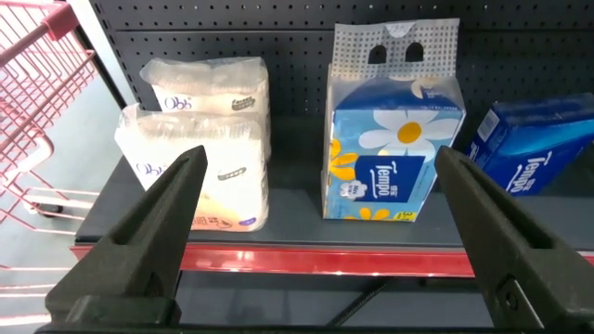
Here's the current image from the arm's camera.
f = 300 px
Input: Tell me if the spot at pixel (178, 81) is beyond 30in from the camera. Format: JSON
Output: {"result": false}
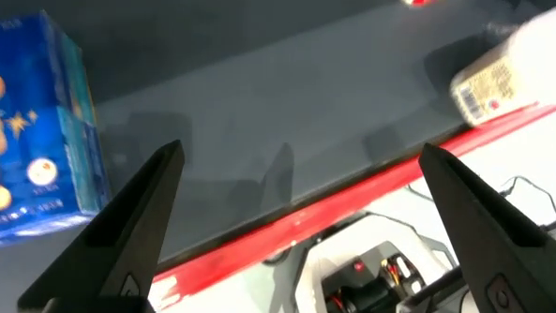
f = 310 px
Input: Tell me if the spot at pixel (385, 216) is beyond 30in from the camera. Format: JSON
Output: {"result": true}
